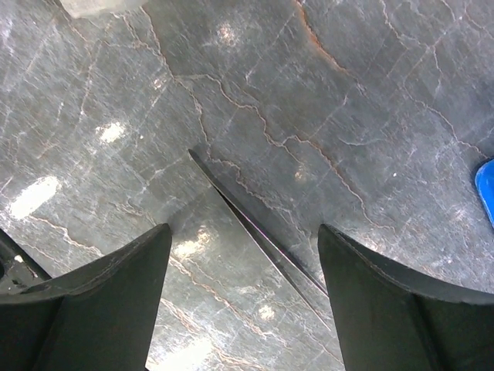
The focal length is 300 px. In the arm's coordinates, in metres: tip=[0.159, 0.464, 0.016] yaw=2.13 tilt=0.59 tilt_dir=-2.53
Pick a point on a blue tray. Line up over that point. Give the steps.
Blue tray: pixel (484, 178)
Where the gripper would land: (241, 225)
Gap right in the picture: about 0.110 m
Gap up in the picture: about 0.027 m
Picture right, in the arm's axes = (cos(yaw), sin(yaw)) = (cos(2.13), sin(2.13)) = (-0.531, 0.848)
Picture up, in the arm's axes = (-sin(yaw), cos(yaw)) = (-0.848, -0.531)
Move = gap right * picture right + gap up * picture up = 0.110 * (-0.531, 0.848) + 0.027 * (-0.848, -0.531) = (-0.081, 0.079) m
Target = tip + move = (0.159, 0.464) + (-0.081, 0.079) = (0.078, 0.543) m
Length of the move = sqrt((-0.081)^2 + 0.079^2) = 0.113 m
Lined up already (within 0.02 m)? 0.113 >= 0.02, so no
